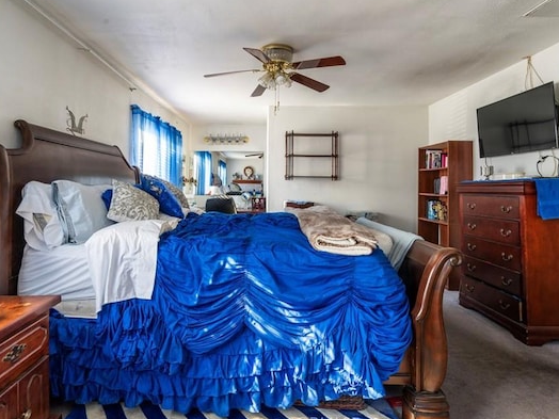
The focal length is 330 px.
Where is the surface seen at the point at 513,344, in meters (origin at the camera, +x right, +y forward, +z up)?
(1.83, 2.59, -1.06)

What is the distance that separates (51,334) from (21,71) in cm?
173

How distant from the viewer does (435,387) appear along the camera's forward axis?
1.58 m

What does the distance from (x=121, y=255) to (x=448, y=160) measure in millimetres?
3863

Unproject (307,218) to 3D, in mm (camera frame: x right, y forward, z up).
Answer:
(212, 2462, -63)

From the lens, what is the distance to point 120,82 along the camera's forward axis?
362 cm

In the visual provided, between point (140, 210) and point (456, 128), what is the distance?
13.4 feet

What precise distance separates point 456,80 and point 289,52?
2.22 meters

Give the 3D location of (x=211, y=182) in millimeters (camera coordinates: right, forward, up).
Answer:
(-1573, 7645, 622)

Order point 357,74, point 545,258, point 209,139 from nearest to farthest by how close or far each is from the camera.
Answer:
point 545,258
point 357,74
point 209,139

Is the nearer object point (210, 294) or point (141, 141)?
point (210, 294)

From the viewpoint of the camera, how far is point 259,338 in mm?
1669

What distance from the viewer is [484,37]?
9.04 feet

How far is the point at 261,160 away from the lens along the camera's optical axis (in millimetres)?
8531

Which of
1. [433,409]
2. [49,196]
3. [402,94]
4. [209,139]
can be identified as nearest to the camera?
[433,409]

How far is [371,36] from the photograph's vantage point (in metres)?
2.71

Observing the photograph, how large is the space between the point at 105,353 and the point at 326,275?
3.99 feet

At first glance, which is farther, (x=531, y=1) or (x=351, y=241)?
(x=531, y=1)

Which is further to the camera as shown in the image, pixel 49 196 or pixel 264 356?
pixel 49 196

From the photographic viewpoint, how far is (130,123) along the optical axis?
12.9 feet

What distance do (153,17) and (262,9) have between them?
2.70ft

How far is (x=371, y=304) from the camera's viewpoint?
1.60 metres

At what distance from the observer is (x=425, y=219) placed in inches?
187
